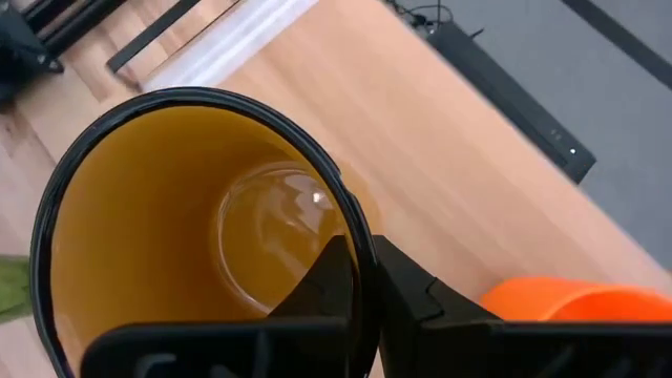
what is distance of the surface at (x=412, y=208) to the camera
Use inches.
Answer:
About 9.8 in
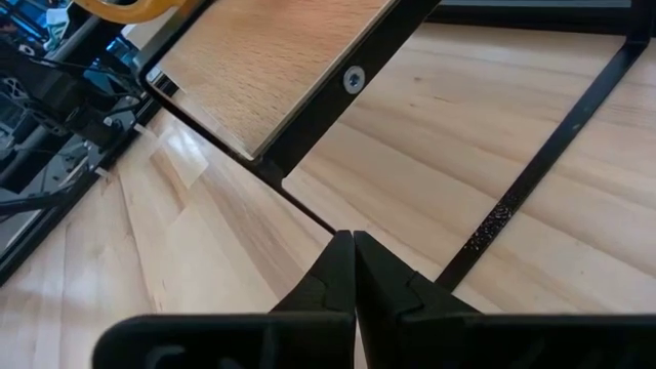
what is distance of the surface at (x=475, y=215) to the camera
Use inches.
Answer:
About 8.0 in
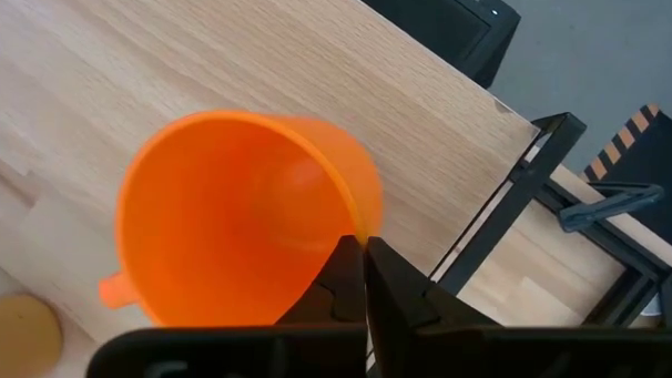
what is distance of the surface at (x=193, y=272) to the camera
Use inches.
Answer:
About 5.5 in
